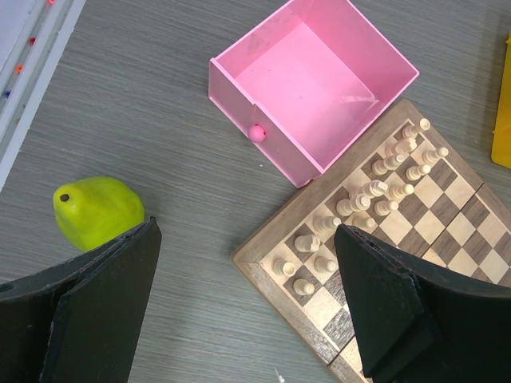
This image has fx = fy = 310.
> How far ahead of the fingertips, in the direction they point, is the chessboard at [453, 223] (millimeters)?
around 118 mm
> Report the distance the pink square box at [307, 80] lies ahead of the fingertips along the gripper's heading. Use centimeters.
around 26.7 cm
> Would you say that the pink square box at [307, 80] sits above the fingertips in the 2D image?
yes
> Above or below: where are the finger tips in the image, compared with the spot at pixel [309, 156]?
below
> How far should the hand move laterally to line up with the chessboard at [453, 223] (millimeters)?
231 mm right
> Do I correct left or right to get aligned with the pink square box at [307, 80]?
right
